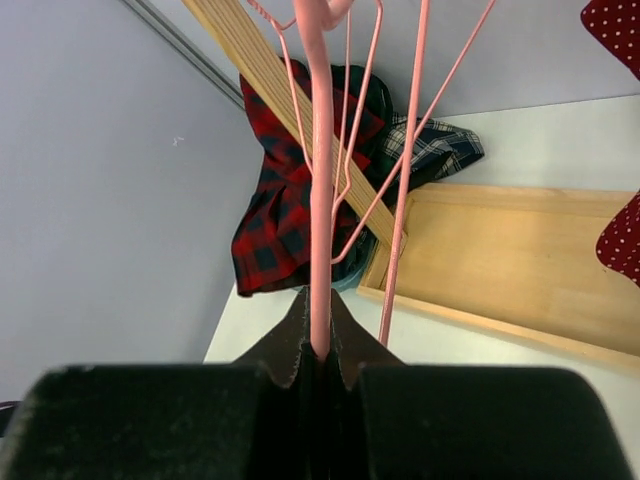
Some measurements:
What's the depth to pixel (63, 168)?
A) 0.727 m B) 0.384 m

A

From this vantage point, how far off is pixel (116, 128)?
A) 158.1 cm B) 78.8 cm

B

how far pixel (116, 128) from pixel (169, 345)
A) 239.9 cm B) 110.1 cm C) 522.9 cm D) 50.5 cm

D

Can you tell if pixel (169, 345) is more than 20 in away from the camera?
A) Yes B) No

A

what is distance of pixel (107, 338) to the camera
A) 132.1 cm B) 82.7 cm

B

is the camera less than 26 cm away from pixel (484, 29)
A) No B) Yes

A

